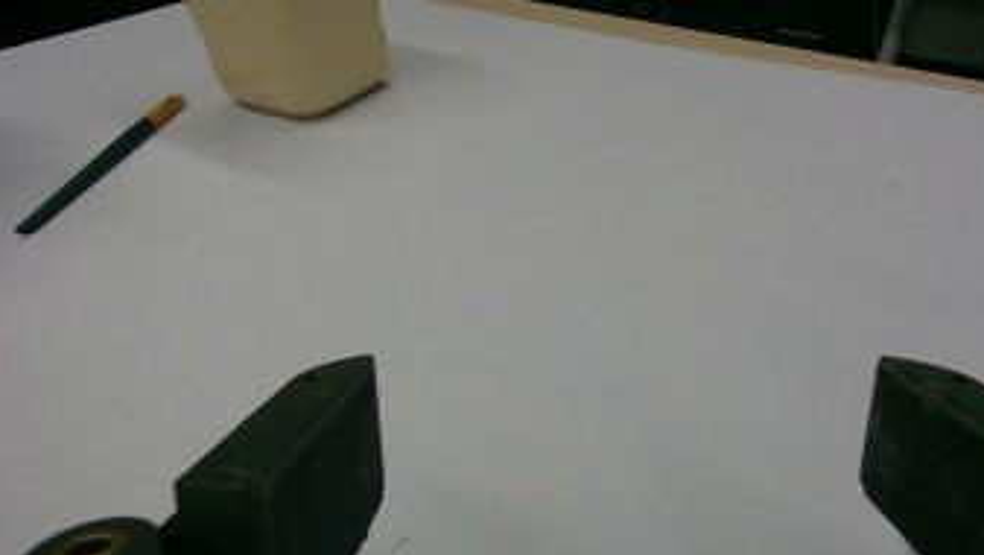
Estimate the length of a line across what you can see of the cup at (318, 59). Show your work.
Real size: about 9.5 cm
Endpoints: (211, 59), (386, 59)
Size in the image = 386 - 211 = 175 px
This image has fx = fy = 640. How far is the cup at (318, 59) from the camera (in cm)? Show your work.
Distance from the camera = focal length * real size / size in the image = 640 * 9.5 / 175 = 34.7 cm
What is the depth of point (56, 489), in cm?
18.5
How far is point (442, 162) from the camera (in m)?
0.327
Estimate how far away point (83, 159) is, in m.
0.342
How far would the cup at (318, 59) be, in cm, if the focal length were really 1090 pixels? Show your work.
Distance from the camera = focal length * real size / size in the image = 1090 * 9.5 / 175 = 59.2 cm
